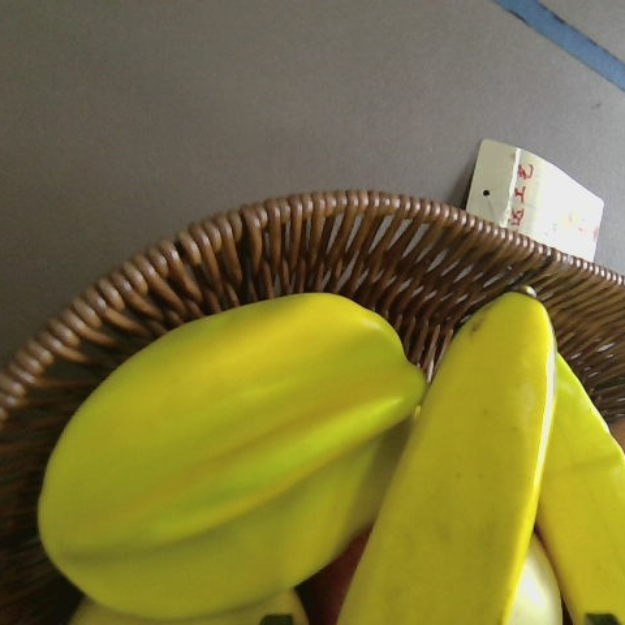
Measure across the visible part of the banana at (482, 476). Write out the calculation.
Actual size ≈ 3.4 cm
Edge pixels: (404, 450), (536, 494)
Size in pixels = √((536 − 404)² + (494 − 450)²) = 139 px
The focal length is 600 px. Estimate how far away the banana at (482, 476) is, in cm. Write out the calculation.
Distance = focal length × actual size ÷ size in pixels = 600 × 3.4 ÷ 139 = 14.7 cm
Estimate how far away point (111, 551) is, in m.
0.130
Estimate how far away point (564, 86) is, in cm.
24.4
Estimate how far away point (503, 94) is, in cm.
23.1
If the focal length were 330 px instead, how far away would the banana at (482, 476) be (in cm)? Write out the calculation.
Distance = focal length × actual size ÷ size in pixels = 330 × 3.4 ÷ 139 = 8.1 cm
